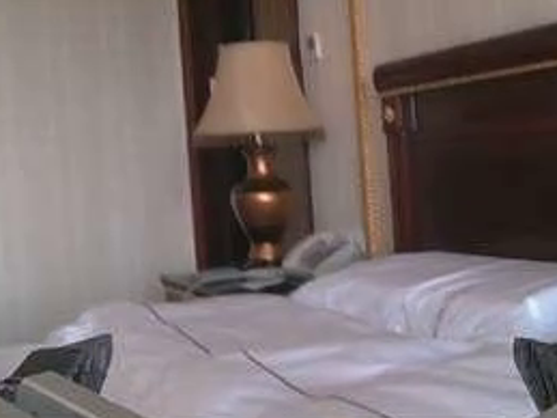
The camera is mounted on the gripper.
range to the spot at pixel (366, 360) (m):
1.11
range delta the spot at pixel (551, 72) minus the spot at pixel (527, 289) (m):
0.25
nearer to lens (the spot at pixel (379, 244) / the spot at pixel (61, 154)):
spot at pixel (379, 244)
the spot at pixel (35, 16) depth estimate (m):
3.69
